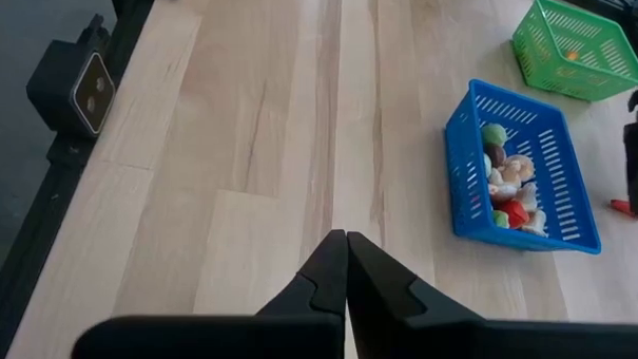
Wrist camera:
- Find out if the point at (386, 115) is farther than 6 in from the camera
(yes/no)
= yes
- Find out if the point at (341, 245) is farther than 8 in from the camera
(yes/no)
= no
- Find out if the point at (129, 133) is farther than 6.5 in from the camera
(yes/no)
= yes
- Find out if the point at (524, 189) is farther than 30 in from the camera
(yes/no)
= no
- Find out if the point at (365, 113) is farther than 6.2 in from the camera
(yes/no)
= yes
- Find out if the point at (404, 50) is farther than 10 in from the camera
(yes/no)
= yes
